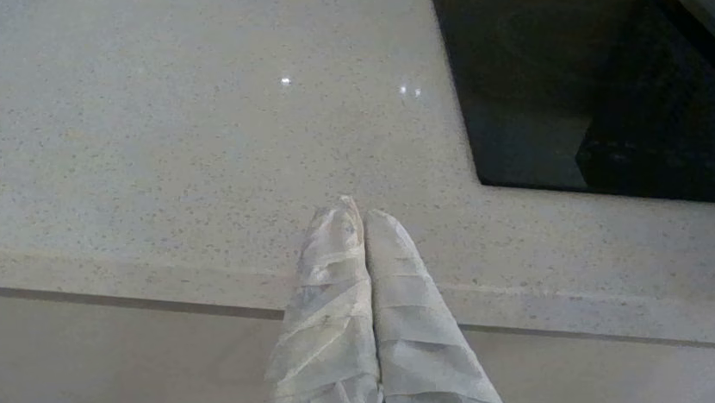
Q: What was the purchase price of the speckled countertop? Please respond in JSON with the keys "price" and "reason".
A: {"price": null, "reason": "The purchase price cannot be determined from the photo."}
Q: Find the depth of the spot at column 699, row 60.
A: Around 0.611 meters
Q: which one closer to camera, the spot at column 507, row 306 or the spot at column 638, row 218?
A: The spot at column 507, row 306
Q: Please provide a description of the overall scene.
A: The photo looks down on a pale, speckled countertop with a glossy black panel, resembling a cooktop, at the upper right. Two gripper fingers wrapped in whitish tape-like material extend upward from the bottom edge. The rest of the visible countertop is clear, with a few bright spots of reflected light on its surface.
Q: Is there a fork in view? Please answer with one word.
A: No
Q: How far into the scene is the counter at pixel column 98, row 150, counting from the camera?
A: Around 0.415 meters
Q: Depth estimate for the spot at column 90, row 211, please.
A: Around 0.366 meters
